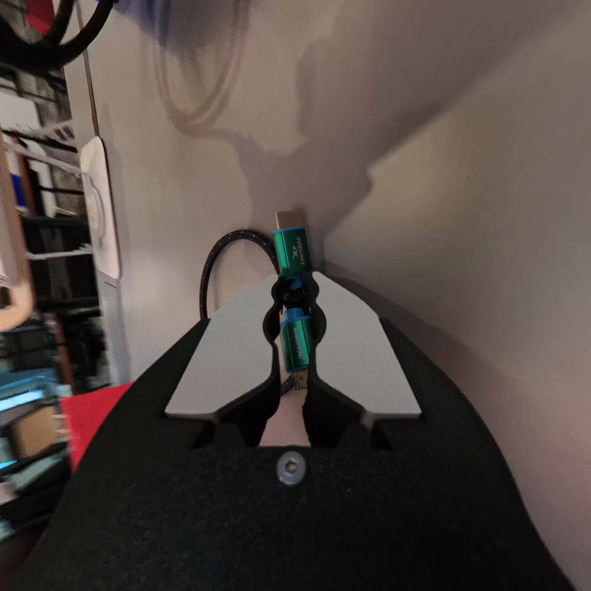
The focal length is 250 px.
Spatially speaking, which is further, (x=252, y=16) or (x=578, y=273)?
(x=252, y=16)

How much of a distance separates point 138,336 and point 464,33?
0.486 m

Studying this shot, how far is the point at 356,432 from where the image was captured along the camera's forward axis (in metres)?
0.058

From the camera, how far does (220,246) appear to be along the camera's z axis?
0.203 m

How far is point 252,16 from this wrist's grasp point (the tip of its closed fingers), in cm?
16.1

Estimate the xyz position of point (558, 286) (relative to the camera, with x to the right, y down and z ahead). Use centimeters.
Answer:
(8.8, -0.3, 8.3)

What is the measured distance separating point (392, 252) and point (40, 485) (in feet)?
5.009

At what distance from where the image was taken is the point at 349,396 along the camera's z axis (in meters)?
0.066

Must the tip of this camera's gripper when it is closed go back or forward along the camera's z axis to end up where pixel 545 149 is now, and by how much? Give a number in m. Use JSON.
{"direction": "back", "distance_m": 0.063}

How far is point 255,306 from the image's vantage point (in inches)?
3.93

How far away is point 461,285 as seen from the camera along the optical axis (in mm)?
102

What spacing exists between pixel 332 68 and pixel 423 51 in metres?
0.044

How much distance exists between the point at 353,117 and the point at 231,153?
102 mm

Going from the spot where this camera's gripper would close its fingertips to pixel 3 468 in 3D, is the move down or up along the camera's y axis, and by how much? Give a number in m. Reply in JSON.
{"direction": "down", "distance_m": 0.522}

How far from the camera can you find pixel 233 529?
4.1 centimetres

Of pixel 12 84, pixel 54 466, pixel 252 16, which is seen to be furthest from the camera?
pixel 12 84

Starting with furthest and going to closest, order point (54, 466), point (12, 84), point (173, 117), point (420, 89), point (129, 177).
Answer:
point (12, 84) → point (54, 466) → point (129, 177) → point (173, 117) → point (420, 89)

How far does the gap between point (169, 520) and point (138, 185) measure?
0.370 meters

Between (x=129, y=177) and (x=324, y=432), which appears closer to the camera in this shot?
(x=324, y=432)

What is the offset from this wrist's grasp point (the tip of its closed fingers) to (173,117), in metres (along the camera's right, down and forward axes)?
(-0.113, -0.156, 0.088)

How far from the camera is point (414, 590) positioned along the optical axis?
0.036m

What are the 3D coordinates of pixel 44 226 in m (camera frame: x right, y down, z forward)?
(-1.365, -0.374, 1.348)

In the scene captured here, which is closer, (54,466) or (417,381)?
(417,381)

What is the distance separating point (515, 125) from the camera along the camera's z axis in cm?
8.4

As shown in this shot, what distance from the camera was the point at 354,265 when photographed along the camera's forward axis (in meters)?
0.132

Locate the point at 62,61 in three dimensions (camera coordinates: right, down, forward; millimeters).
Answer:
(-173, -174, 184)

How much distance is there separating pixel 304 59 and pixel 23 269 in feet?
1.400
